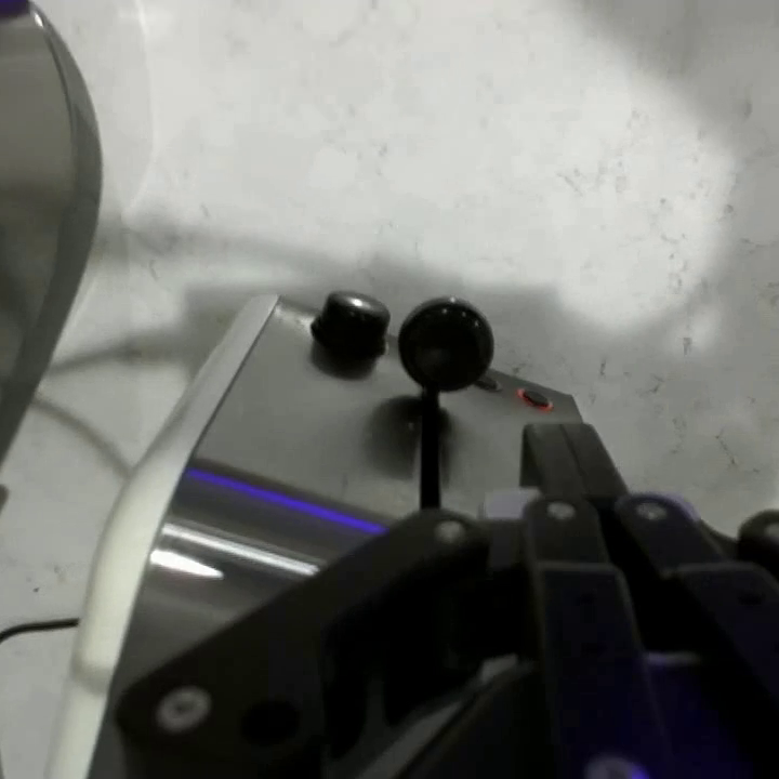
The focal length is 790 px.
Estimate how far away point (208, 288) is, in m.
0.346
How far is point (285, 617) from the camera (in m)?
0.100
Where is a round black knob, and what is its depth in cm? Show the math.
Position in the image: (447, 333)
Endpoints: (436, 299), (456, 389)
Span in pixels = sqrt((456 - 436)^2 + (389 - 299)^2) = 92 px
Actual span ≈ 3.1 cm
Distance = focal length * actual span / span in pixels = 790 * 3.1 / 92 = 26.6 cm
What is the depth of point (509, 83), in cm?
31.2
